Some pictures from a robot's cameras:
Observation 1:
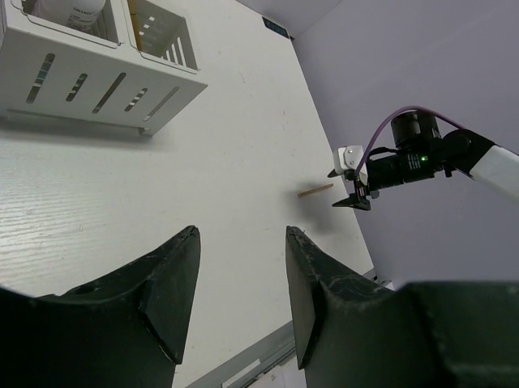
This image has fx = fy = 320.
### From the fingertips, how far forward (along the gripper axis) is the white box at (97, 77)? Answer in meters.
about 0.200 metres

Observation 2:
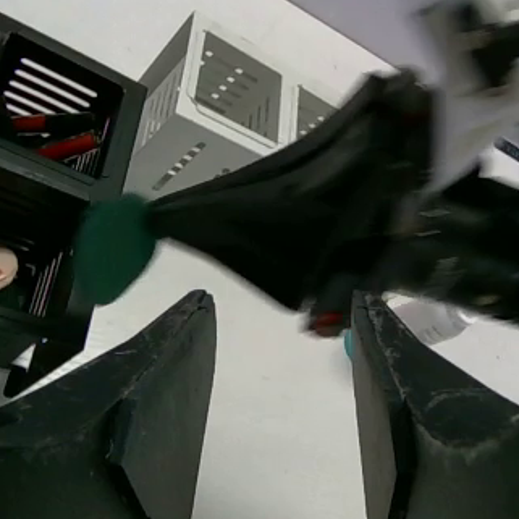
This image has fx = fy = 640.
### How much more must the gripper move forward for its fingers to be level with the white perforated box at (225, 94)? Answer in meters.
about 0.358 metres

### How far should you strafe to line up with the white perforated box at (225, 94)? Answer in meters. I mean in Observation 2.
0.066 metres left

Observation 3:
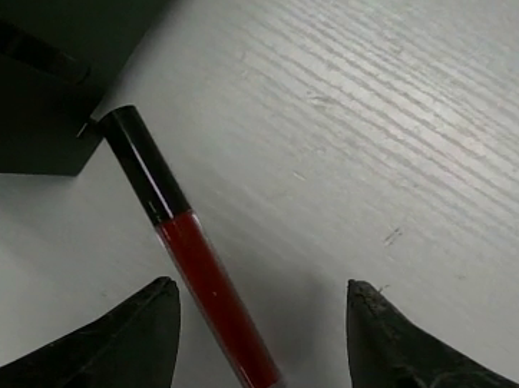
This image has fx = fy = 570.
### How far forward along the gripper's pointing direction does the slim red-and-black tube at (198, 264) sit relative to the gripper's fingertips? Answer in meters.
about 0.024 metres

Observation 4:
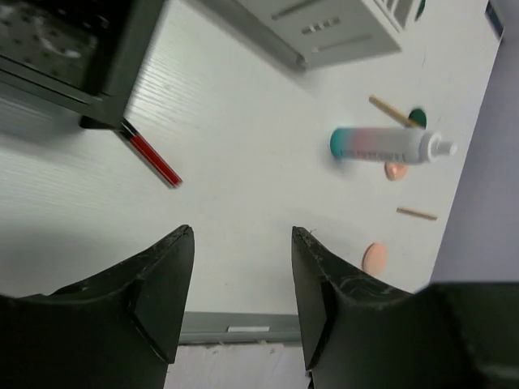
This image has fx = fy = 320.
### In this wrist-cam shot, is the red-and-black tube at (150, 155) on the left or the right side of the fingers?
left

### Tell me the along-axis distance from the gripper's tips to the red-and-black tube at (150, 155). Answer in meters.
about 0.140 metres

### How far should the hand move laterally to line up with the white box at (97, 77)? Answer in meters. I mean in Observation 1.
0.146 metres left

